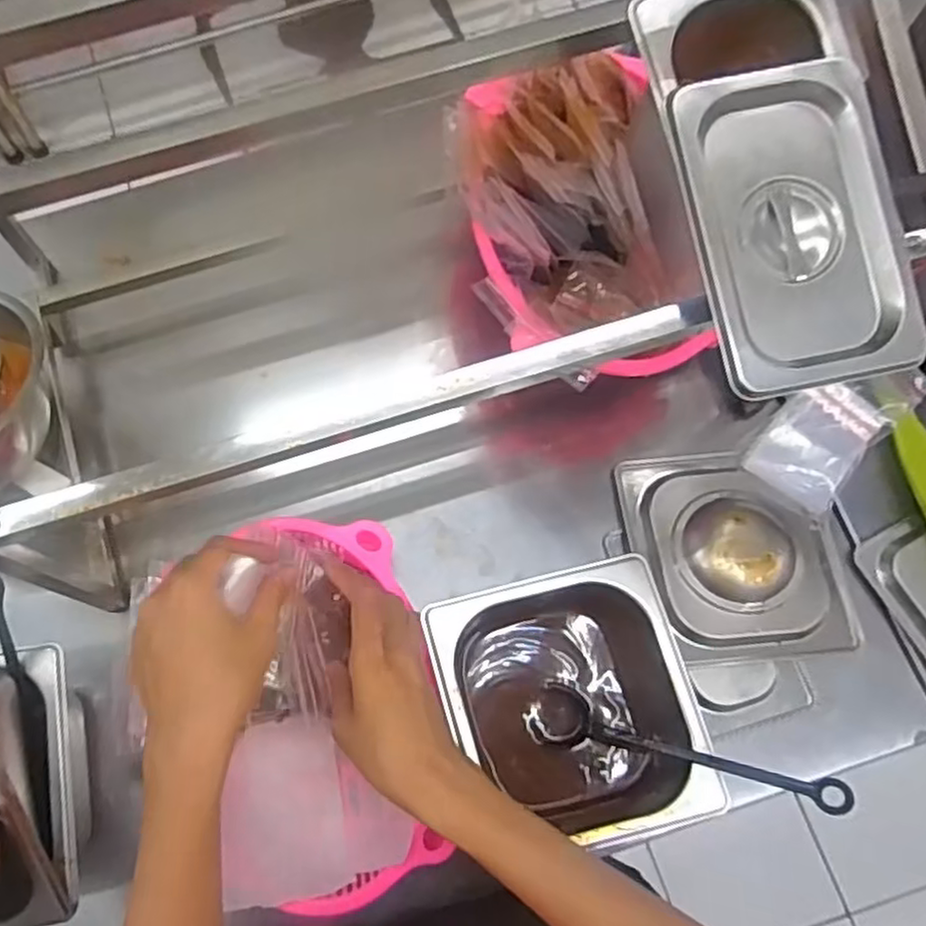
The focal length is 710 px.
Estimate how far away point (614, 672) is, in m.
0.457
